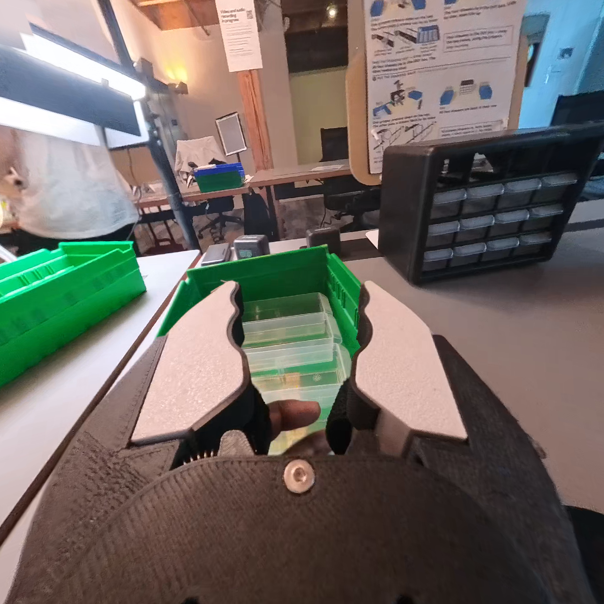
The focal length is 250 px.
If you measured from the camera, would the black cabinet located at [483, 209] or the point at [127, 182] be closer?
It looks like the black cabinet located at [483, 209] is nearer.
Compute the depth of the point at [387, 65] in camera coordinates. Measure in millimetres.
About 475 mm.
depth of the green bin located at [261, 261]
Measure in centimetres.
38.0 cm from the camera.
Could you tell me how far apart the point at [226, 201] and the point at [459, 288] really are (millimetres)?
1666 mm or so.
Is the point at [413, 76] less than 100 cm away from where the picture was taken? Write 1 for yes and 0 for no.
1
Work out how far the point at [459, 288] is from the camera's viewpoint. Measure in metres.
The camera is 0.432 m from the point at [459, 288].
